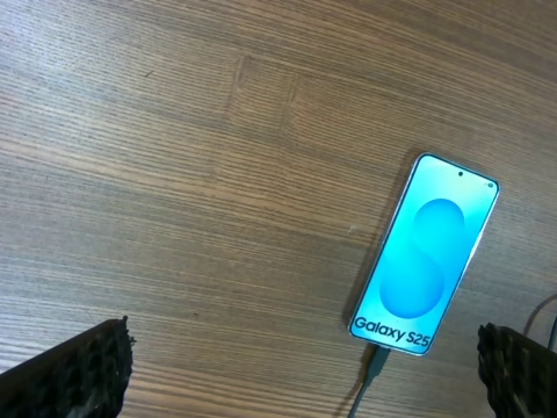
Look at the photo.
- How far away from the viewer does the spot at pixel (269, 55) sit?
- 0.245 m
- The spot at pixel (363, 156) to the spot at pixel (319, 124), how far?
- 0.038 m
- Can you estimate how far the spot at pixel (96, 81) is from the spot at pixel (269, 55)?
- 0.108 m
